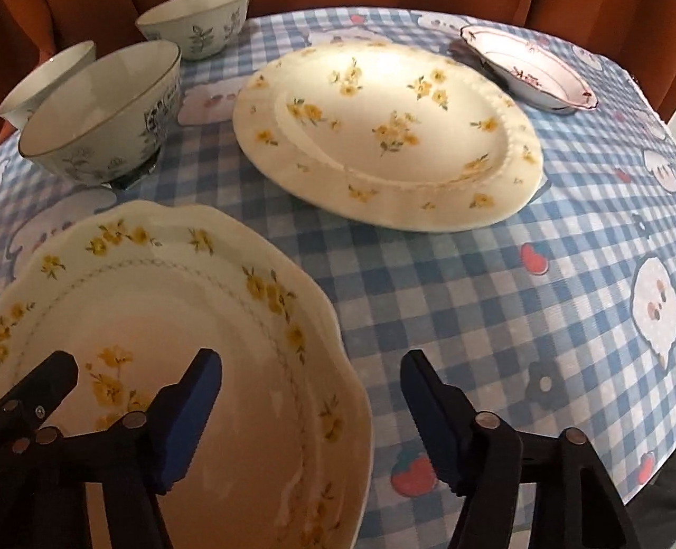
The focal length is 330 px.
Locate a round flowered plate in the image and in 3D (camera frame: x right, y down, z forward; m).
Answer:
[386,132], at (0.035, -0.097, 0.206)

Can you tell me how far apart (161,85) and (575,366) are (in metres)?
0.277

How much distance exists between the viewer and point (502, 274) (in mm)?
168

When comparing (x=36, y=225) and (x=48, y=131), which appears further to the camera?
(x=36, y=225)

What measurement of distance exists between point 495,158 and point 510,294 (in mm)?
82

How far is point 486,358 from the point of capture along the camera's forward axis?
14.7cm

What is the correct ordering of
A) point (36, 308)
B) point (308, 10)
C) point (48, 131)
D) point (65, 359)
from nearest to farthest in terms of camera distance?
1. point (65, 359)
2. point (36, 308)
3. point (48, 131)
4. point (308, 10)

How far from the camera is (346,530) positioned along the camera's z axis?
8.3 cm

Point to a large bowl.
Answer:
[101,116]

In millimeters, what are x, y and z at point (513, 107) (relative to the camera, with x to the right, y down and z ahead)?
(132, -121, 192)

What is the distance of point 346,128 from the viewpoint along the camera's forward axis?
0.204 m

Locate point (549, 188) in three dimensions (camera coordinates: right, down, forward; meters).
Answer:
(0.162, -0.064, 0.203)

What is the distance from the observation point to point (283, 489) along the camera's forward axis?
10.6 centimetres

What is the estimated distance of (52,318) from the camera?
0.408ft

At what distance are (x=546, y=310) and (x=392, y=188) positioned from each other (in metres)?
0.114

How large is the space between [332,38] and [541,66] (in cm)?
26.8

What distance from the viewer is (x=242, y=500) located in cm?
10.6

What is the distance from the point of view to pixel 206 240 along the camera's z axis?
134mm

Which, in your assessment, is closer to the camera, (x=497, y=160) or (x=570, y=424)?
(x=570, y=424)

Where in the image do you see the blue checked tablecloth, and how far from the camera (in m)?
[550, 290], 0.165 m
